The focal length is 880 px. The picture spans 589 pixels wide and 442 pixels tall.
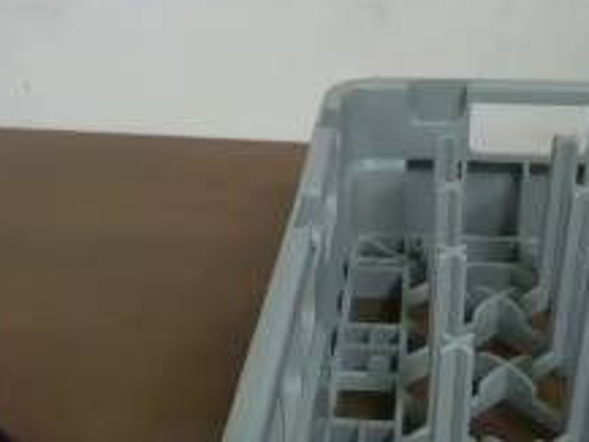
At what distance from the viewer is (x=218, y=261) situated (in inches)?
19.71

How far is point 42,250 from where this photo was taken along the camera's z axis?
20.47 inches

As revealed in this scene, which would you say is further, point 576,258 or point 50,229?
point 50,229

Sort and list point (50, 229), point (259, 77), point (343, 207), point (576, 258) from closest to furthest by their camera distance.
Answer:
point (576, 258), point (343, 207), point (50, 229), point (259, 77)

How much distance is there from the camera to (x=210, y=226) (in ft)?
1.775

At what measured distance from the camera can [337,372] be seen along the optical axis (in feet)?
1.215

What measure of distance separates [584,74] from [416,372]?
303 millimetres

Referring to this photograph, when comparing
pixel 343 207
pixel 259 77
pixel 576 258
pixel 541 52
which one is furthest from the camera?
pixel 259 77

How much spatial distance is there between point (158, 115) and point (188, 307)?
0.240 meters

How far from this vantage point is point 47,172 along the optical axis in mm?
618

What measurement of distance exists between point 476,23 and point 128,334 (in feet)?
1.028

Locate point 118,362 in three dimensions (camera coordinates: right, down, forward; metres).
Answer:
(-0.084, 0.068, 0.422)

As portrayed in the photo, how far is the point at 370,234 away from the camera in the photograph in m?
0.481

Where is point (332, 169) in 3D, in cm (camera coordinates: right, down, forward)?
(1.7, -2.2, 38.5)

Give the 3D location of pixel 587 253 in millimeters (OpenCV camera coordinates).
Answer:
(121, 14, 361)

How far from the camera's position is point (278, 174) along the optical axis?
0.602 m

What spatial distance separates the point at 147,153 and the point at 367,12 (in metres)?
0.186

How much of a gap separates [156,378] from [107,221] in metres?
0.167

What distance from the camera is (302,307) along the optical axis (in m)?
0.284

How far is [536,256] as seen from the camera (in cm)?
46.5

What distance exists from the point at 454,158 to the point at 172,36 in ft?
0.864

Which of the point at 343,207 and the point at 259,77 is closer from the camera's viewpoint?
the point at 343,207

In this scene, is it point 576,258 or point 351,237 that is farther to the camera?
point 351,237
